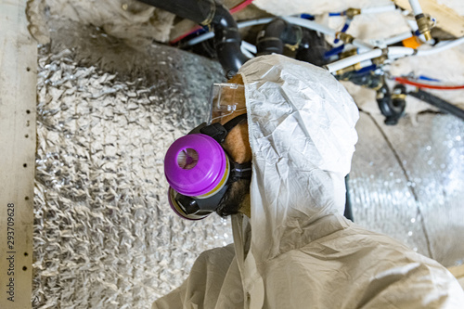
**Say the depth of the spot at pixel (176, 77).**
About 123.2 centimetres.

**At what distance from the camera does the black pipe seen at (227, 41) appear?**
About 115.3 centimetres.

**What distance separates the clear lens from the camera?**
About 92.1 centimetres.

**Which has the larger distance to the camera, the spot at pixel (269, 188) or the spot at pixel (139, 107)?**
The spot at pixel (139, 107).

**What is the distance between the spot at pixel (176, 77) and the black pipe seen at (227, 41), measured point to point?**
About 14.9 centimetres.

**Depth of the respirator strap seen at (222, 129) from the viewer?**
About 89.0 centimetres.

